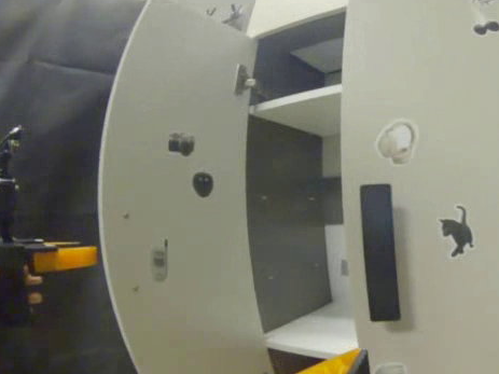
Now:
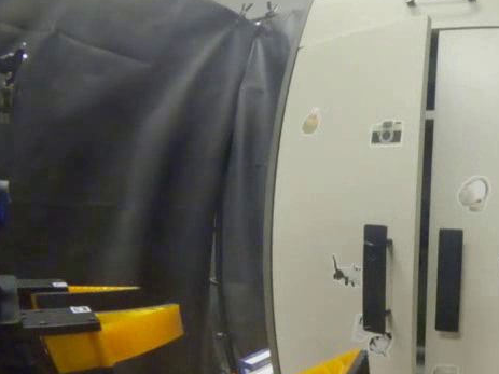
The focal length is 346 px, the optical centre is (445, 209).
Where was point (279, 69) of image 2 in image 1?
hidden
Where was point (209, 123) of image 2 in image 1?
hidden
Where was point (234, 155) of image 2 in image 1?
hidden
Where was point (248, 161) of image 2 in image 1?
hidden
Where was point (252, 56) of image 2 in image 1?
hidden
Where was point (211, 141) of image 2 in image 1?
hidden
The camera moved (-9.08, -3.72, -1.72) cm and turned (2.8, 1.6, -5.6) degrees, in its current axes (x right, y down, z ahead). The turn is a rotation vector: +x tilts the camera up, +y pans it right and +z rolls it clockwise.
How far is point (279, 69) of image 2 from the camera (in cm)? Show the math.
Match in image 1: hidden, so can't triangulate
Estimated depth ≈ 88.9 cm
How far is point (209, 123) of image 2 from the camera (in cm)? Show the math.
Match in image 1: hidden, so can't triangulate
Estimated depth ≈ 76.9 cm
